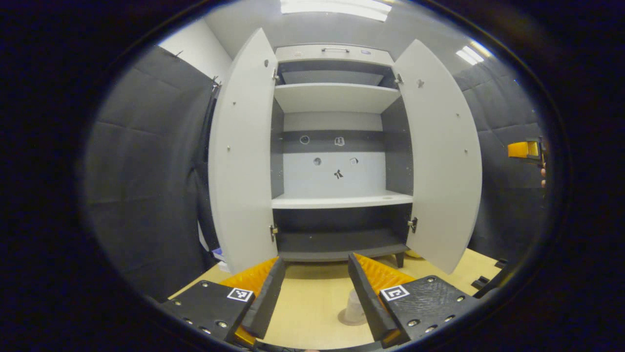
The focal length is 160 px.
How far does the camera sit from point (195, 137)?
2.881ft

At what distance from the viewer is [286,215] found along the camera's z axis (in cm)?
67.6

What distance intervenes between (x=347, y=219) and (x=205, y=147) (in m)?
1.05

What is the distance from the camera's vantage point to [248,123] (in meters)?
0.33

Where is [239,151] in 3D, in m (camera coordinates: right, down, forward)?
(-0.153, -0.063, 0.300)

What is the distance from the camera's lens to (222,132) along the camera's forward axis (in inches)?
9.11

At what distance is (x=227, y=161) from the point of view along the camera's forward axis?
0.25 meters

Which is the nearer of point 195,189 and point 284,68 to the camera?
point 284,68

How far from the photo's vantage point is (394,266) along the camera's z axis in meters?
0.47

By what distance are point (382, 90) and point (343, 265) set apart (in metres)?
0.80

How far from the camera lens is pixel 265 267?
117 millimetres

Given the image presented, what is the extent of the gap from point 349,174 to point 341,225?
26.4cm

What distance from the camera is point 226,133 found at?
24.6cm

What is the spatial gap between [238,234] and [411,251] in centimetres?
63.6

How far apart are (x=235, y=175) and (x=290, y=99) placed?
0.46 m

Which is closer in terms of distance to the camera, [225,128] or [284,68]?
[225,128]

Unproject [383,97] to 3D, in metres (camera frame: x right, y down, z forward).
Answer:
(0.290, -0.377, 0.511)

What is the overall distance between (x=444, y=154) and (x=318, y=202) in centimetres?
39.5

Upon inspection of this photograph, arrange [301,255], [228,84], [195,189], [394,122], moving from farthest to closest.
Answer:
[195,189]
[394,122]
[301,255]
[228,84]

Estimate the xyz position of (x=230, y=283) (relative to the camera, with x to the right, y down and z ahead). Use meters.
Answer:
(-0.062, 0.090, 0.079)

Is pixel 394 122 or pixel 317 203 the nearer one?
pixel 317 203

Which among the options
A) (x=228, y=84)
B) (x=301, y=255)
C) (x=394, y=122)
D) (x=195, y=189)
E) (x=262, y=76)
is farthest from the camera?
(x=195, y=189)

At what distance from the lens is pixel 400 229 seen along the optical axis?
50.2 cm
